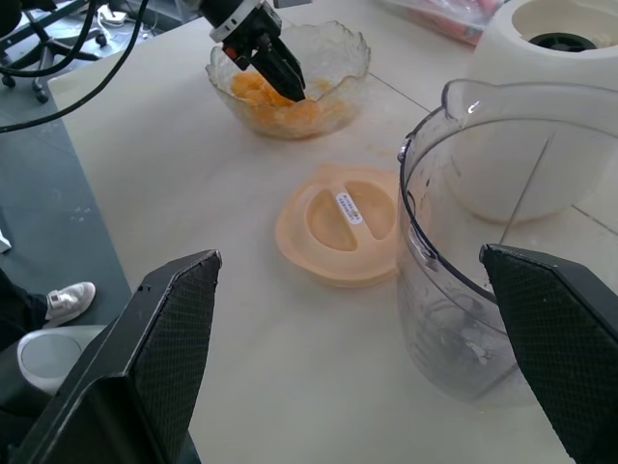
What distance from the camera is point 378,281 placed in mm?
311

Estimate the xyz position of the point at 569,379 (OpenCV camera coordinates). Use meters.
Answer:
(0.047, 0.026, 0.067)

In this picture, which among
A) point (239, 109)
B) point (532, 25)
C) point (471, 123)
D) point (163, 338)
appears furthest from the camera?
point (239, 109)

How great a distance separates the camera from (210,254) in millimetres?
95

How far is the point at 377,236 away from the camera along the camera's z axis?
0.325 meters

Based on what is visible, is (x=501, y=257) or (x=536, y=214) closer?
(x=501, y=257)

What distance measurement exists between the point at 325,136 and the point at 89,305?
1.040m

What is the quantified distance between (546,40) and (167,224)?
365 mm

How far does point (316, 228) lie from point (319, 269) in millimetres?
41

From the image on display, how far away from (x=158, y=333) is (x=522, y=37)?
13.28 inches

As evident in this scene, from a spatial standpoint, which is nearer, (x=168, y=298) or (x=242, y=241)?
(x=168, y=298)

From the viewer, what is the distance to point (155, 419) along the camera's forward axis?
0.201ft

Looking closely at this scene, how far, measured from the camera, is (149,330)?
0.061 m

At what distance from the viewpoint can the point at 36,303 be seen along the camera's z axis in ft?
3.541

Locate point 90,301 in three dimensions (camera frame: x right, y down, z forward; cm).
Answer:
(-65.2, 21.1, 115.5)

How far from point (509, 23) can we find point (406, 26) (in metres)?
0.317

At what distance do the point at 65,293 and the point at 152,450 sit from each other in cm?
129.7

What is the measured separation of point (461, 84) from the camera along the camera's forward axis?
7.36 inches

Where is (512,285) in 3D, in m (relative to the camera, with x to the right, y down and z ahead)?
(0.048, 0.012, 0.087)

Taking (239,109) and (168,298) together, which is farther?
(239,109)

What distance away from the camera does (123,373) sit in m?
0.054

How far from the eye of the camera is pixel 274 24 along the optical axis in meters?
0.355

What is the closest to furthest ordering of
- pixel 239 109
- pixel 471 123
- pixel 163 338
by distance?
pixel 163 338, pixel 471 123, pixel 239 109
